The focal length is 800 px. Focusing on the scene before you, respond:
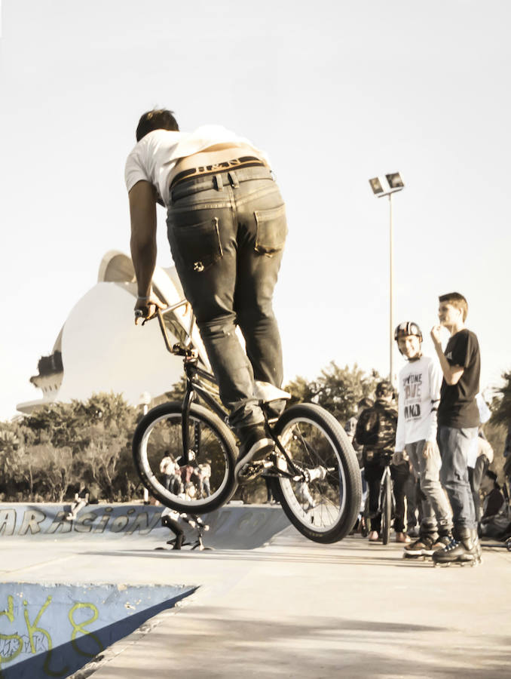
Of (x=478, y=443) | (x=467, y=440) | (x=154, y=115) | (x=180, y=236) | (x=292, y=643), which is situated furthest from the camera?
(x=478, y=443)

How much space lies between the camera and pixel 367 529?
587 inches

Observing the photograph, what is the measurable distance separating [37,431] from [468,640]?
4777 centimetres

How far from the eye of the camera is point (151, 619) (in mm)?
7035

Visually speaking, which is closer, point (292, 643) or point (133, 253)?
point (133, 253)

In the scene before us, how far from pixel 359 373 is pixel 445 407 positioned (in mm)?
29634

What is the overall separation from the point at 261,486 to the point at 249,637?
27152 millimetres

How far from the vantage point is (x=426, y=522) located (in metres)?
10.5

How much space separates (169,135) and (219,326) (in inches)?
25.2

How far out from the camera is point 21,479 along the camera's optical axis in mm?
41000

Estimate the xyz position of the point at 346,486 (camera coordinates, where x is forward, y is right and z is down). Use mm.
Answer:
(2559, 291, 469)

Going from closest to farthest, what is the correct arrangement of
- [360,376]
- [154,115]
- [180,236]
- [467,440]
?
1. [180,236]
2. [154,115]
3. [467,440]
4. [360,376]

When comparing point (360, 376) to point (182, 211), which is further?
point (360, 376)

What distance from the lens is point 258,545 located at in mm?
20719

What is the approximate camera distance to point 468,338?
20.8ft

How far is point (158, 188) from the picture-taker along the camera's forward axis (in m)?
2.44

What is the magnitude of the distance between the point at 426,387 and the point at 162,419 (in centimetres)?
286

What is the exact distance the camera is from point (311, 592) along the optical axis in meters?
8.15

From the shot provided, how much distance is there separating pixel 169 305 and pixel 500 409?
107ft

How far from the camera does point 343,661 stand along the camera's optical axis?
5398 millimetres

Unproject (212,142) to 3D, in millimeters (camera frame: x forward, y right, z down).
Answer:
(2453, -133, -605)

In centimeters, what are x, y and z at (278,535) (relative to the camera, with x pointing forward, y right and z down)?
(1568, 45, 384)

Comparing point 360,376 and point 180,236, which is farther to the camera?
point 360,376
